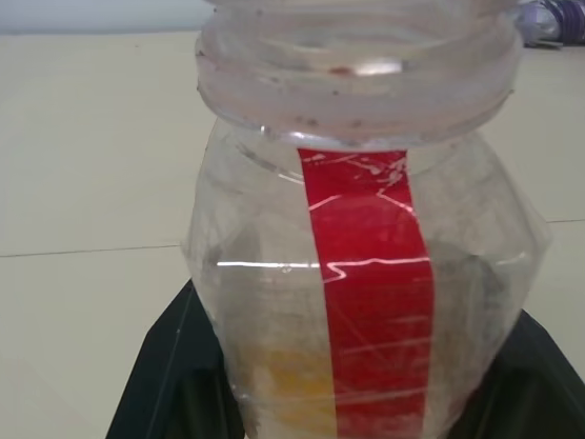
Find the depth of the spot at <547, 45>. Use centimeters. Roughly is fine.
47 centimeters

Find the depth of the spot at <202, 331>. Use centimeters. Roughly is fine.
7 centimeters

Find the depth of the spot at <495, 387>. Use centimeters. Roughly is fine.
7 centimeters

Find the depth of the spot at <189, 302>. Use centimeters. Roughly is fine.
7 centimeters

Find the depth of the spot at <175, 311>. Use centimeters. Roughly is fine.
7 centimeters

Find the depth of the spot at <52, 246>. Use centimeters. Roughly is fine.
24 centimeters

